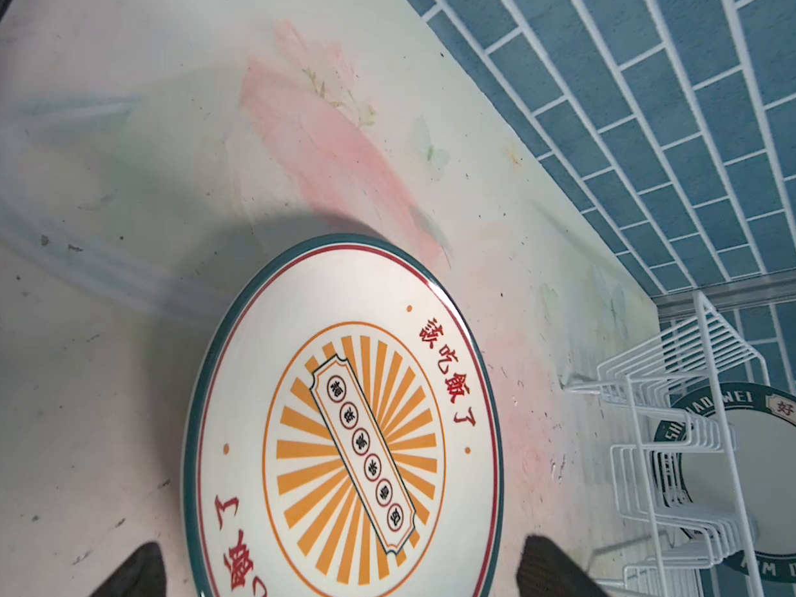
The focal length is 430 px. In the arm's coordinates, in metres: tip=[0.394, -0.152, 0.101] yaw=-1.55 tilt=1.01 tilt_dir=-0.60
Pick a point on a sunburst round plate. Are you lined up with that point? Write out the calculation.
Sunburst round plate: pixel (343, 479)
Going straight down, the gripper lands at: (195, 524)
Gap right in the image ≈ 0.083 m
Gap up in the image ≈ 0.008 m
Image right, in the arm's axes = (cos(yaw), sin(yaw)) = (cos(-1.55), sin(-1.55)) = (0.021, -1.000)
Image up, in the arm's axes = (-sin(yaw), cos(yaw)) = (1.000, 0.021)
Move = gap right × image right + gap up × image up = 0.083 × (0.021, -1.000) + 0.008 × (1.000, 0.021) = (0.010, -0.083) m
Target = tip + move = (0.394, -0.152) + (0.010, -0.083) = (0.404, -0.235) m
Length of the move = √(0.010² + (-0.083)²) = 0.084 m
Lined up (within 0.02 m)? 0.084 ≥ 0.02, so no
